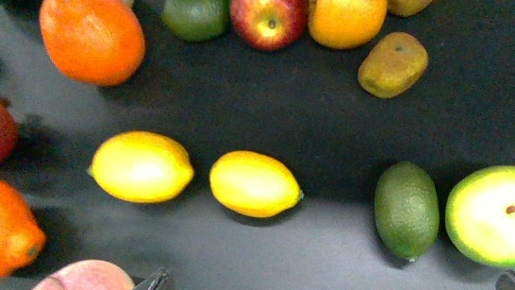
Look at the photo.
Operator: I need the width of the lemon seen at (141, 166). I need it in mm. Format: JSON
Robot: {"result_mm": 85}
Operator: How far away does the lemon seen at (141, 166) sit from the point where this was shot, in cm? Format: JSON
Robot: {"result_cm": 32.0}
